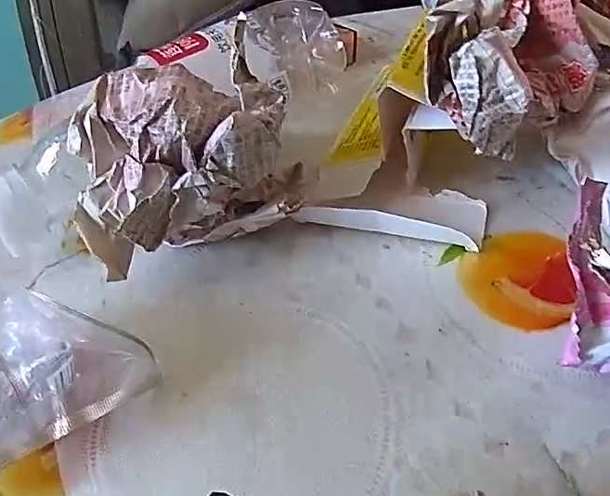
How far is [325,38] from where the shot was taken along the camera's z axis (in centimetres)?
25.1

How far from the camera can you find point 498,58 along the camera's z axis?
0.544 feet

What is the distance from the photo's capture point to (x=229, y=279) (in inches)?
8.06

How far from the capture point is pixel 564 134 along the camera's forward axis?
0.658 ft

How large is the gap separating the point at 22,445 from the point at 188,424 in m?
0.051

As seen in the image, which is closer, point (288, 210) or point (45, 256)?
point (288, 210)

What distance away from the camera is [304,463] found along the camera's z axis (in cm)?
14.6

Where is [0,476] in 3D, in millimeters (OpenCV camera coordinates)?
(-102, 64, 153)

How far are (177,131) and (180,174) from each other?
0.055 ft

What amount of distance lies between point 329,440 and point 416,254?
0.082 meters

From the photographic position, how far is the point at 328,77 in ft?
0.841

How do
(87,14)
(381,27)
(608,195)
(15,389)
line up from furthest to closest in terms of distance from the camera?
1. (87,14)
2. (381,27)
3. (608,195)
4. (15,389)

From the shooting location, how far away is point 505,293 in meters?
0.185

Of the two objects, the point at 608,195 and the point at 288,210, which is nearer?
the point at 608,195

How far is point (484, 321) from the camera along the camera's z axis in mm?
176

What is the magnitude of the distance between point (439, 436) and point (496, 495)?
2.3 cm

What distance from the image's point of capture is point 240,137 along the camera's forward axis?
0.573 feet

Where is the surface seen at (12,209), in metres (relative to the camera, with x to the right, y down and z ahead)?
(-0.114, -0.019, 0.200)

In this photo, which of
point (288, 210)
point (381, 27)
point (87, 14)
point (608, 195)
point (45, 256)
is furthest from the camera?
point (87, 14)

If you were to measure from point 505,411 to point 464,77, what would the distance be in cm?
10.3

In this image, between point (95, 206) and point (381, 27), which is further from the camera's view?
point (381, 27)

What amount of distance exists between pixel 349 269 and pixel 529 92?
8.6cm

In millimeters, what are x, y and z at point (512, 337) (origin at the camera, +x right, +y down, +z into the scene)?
(65, 28, 171)
